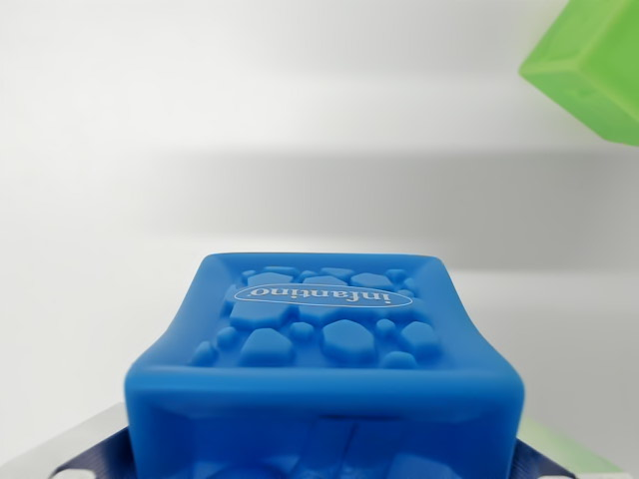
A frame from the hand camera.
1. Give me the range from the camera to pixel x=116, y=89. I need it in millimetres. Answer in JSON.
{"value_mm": 231}
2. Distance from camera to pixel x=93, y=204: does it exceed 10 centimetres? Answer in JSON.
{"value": true}
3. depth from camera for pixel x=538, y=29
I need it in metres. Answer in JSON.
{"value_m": 0.223}
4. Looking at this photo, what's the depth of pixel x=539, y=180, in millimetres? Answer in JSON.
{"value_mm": 240}
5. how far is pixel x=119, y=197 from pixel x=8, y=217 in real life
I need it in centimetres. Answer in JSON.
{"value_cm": 5.6}
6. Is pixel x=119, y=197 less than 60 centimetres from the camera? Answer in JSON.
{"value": true}
